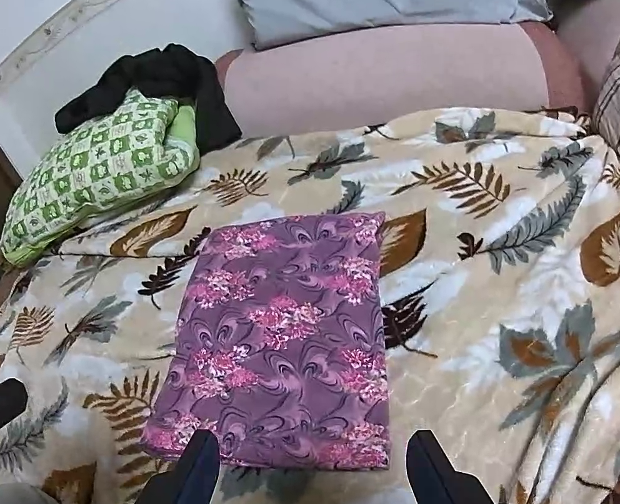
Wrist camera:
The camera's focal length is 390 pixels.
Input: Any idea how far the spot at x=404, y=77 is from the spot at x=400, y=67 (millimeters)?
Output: I get 23 millimeters.
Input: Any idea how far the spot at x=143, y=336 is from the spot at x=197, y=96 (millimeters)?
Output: I get 555 millimeters.
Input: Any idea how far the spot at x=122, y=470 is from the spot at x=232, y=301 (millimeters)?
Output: I get 215 millimeters.
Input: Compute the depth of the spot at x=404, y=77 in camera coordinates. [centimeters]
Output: Looks like 67.0 centimeters.
